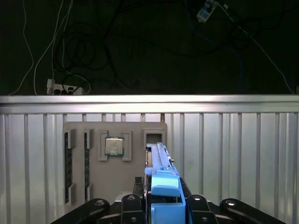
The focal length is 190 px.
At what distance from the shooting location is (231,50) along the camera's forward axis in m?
1.208

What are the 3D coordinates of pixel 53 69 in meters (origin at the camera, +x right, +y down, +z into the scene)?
(-0.624, -0.295, 1.196)

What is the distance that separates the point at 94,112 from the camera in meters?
0.375

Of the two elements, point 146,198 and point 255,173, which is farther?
point 255,173

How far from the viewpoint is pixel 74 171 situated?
36.6 centimetres

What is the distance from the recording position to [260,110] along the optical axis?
38.0cm

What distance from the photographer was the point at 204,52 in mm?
1205

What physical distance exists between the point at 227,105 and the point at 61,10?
50.19 inches

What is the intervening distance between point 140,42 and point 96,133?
3.179ft

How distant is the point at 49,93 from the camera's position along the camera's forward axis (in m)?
1.160

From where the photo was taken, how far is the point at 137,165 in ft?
1.211

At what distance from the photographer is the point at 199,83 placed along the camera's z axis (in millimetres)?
1212

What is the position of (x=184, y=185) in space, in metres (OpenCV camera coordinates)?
(0.026, 0.053, 0.138)

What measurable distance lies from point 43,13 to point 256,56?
1.429 metres

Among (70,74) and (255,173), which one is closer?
(255,173)

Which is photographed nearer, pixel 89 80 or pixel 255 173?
pixel 255 173

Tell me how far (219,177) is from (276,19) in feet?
4.318
